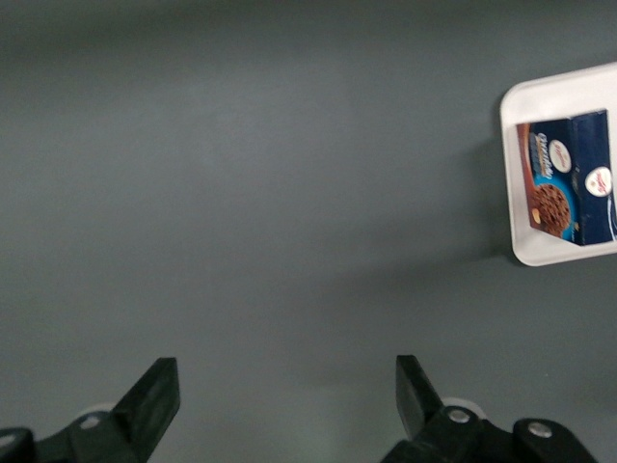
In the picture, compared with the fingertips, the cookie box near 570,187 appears higher.
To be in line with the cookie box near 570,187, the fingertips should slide 285 millimetres to the right.
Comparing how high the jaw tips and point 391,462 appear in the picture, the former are higher.
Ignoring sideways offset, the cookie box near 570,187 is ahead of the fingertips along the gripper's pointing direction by 238 millimetres.
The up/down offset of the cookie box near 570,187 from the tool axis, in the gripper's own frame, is 65 millimetres up.
